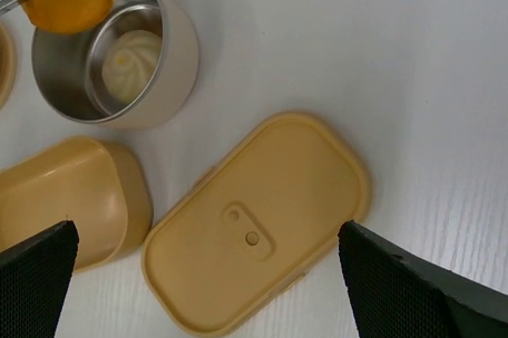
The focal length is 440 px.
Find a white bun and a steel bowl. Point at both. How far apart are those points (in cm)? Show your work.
White bun: pixel (133, 62), depth ≈ 32.2 cm
Steel bowl: pixel (171, 53), depth ≈ 29.4 cm
Difference in the image plane ≈ 3.1 cm
Depth difference = 32.2 - 29.4 = 2.8 cm
Straight-line distance = √(difference in the image plane² + depth difference²) = √(3.1² + 2.8²) = 4.2 cm
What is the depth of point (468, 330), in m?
0.075
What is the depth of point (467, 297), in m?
0.084
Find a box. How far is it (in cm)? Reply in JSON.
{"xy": [44, 206], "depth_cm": 39.3}
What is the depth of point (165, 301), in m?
0.339
